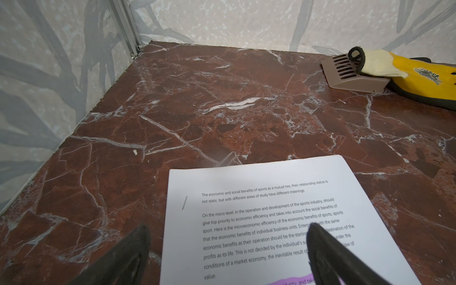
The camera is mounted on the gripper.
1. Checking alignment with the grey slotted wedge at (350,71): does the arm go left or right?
Right.
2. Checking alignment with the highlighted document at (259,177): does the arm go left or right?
Right.
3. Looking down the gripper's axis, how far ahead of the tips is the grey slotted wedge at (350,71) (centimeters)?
24.4 centimeters.
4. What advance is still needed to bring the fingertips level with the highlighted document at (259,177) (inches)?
3.3 inches.
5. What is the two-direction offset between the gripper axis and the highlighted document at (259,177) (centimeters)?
Right 3.7 centimeters, down 3.0 centimeters.
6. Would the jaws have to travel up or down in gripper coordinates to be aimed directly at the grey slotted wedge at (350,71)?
Up.
